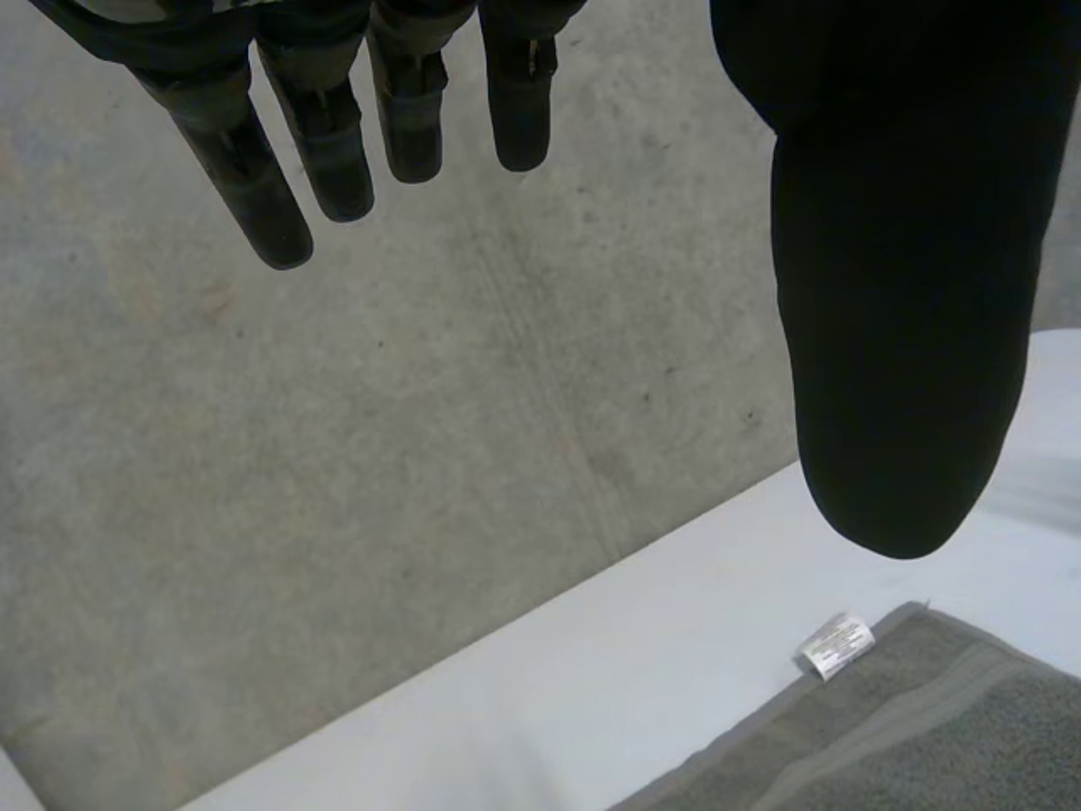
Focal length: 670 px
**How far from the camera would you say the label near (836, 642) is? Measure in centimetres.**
Around 45.4 cm.

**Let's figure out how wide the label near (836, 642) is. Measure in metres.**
Around 0.032 m.

